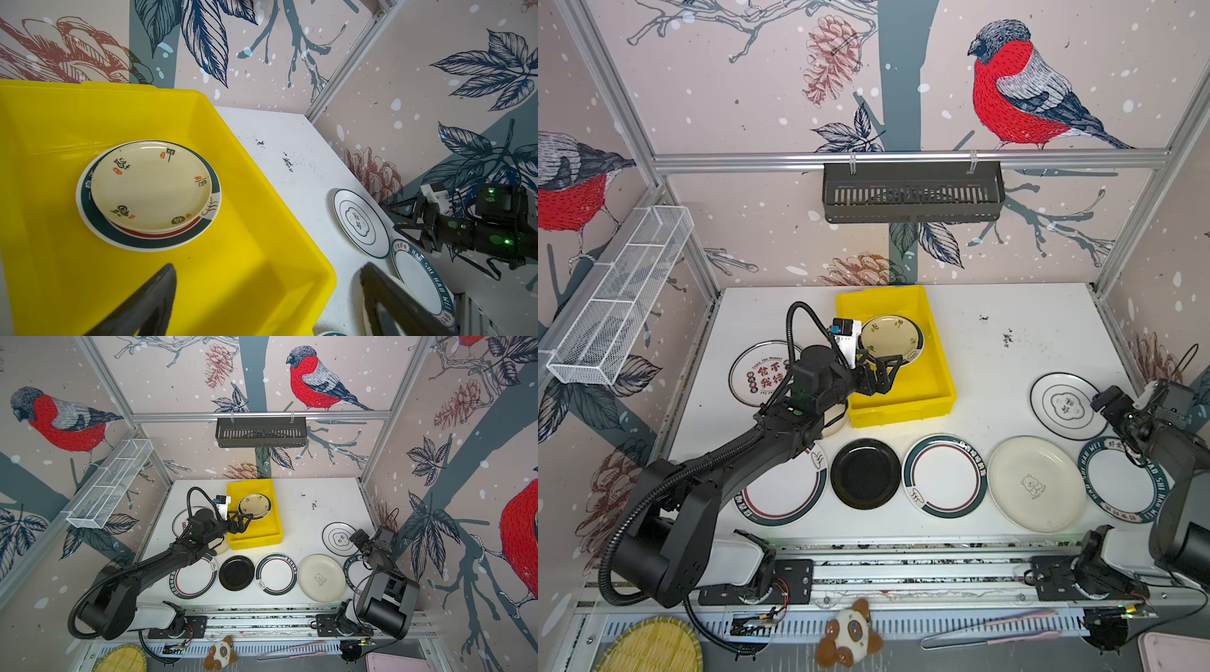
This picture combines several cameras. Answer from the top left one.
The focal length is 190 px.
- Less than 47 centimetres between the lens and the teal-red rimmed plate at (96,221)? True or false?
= true
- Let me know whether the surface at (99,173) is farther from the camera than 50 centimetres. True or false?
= false
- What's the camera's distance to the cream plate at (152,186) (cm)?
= 28.2
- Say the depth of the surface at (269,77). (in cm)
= 58.7
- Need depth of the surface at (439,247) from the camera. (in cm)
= 41.8
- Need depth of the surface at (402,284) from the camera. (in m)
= 0.407
